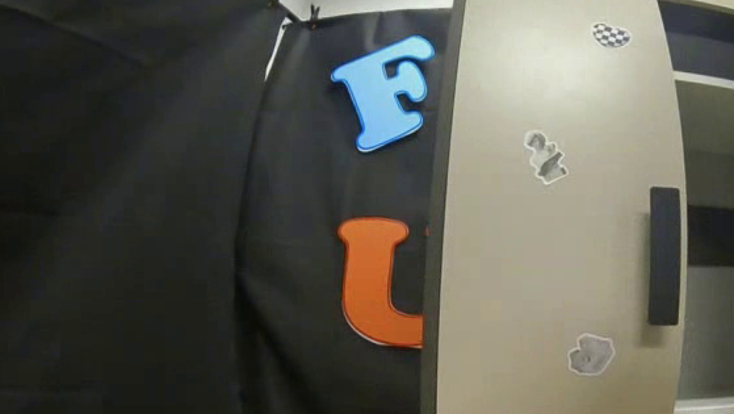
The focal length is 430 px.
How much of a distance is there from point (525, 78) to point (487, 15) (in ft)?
0.389

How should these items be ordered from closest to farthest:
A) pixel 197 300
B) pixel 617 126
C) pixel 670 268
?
pixel 670 268 → pixel 617 126 → pixel 197 300

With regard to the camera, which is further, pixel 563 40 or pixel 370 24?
pixel 370 24

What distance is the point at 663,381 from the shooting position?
29.7 centimetres

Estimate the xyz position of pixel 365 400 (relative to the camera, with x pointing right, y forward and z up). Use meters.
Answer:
(-0.025, 0.822, -0.464)

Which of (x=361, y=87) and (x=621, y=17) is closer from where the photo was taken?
(x=621, y=17)

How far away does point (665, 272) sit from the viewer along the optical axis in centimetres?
29.3

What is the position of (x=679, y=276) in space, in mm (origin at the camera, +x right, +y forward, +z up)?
(269, 286, -62)

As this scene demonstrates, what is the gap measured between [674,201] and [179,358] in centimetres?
81.7

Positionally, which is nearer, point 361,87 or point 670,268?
point 670,268

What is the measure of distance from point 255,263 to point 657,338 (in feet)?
2.640

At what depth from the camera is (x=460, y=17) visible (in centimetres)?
45.9

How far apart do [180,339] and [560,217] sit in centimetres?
69.5

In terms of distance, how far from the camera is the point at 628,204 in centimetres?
34.8

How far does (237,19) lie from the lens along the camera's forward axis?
2.859 ft

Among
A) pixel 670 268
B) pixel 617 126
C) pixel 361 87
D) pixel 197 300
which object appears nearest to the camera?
pixel 670 268

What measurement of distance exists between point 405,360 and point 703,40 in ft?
2.847

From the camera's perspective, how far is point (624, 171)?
356 millimetres

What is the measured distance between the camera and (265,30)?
3.155 ft

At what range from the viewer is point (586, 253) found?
0.353 metres

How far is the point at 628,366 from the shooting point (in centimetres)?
31.5

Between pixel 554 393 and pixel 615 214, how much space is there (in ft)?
0.693

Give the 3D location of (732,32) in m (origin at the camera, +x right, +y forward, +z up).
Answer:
(0.478, 0.389, 0.329)
